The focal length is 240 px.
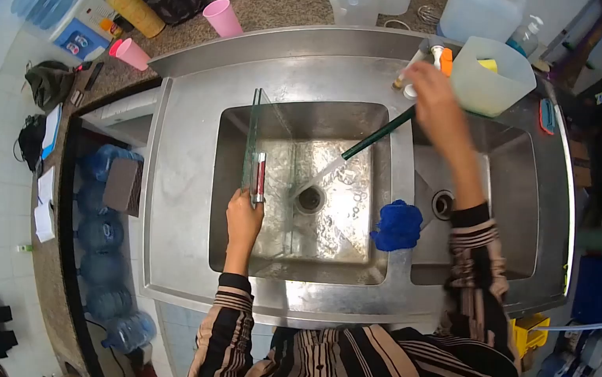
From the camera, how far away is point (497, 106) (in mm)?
431

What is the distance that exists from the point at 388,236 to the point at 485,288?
279mm

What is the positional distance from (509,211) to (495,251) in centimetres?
69.9

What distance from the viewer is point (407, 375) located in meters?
0.193

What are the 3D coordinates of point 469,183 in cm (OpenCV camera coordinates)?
(23.5, -1.4, 27.7)

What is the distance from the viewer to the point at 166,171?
0.640 metres

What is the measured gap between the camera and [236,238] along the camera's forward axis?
16.18 inches

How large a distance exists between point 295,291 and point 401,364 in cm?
35.0

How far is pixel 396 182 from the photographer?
21.00 inches

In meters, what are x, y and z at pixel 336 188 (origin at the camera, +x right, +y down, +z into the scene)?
(0.126, 0.001, 0.854)

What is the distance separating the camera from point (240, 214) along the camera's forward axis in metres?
0.423

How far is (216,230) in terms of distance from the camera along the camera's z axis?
0.606 metres

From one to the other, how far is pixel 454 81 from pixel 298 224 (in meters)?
0.679

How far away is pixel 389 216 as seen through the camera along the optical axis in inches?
20.31

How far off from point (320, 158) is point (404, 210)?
16.77 inches

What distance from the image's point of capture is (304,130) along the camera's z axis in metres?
0.851

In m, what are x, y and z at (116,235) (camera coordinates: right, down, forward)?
(-1.330, 0.301, 1.345)
